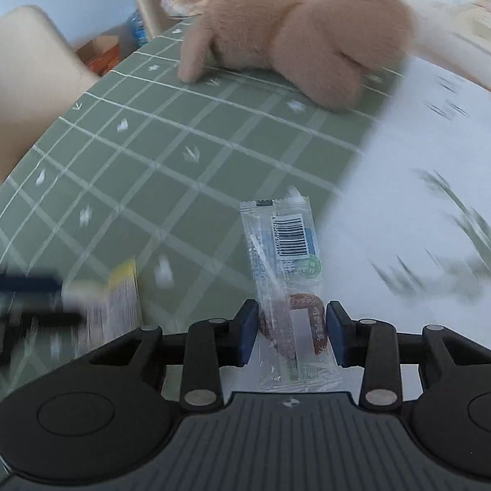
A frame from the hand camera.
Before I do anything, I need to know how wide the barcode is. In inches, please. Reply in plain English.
0.5 inches, roughly.
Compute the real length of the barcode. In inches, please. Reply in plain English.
It's 0.8 inches long.
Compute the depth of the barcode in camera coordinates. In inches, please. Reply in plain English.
5.3 inches, roughly.
